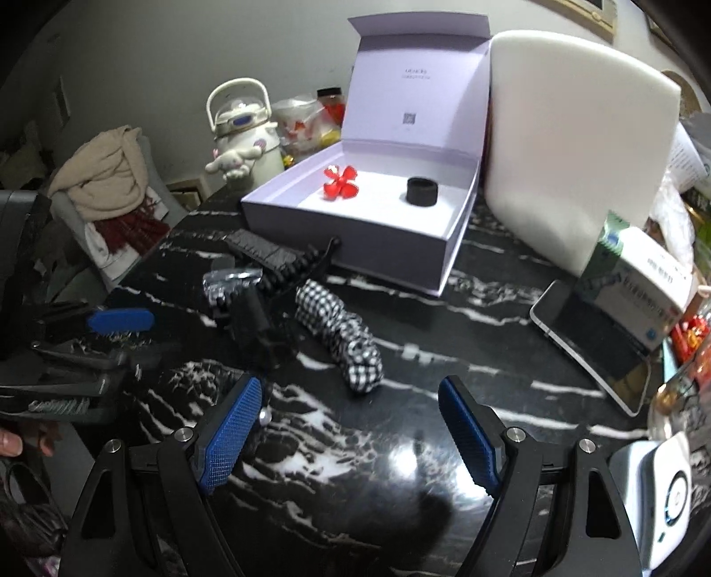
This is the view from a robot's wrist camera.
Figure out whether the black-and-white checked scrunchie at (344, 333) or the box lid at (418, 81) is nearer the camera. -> black-and-white checked scrunchie
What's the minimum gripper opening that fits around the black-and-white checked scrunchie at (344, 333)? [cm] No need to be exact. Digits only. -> 3
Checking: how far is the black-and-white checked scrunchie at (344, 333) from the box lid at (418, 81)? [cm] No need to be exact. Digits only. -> 39
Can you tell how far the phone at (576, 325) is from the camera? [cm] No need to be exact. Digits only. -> 18
